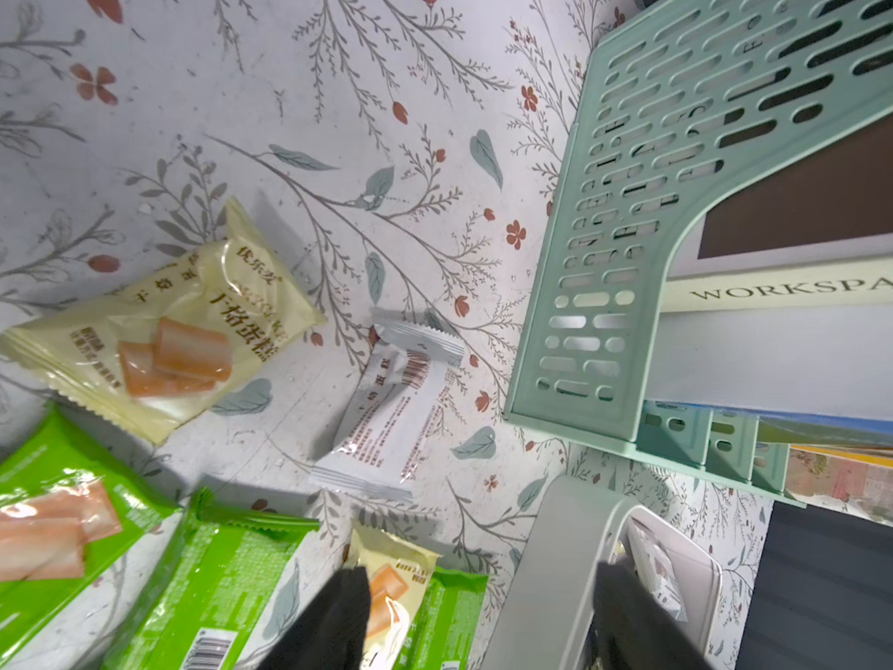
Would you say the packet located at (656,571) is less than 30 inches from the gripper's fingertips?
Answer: Yes
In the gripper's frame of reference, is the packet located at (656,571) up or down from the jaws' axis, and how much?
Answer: Down: 8.1 inches
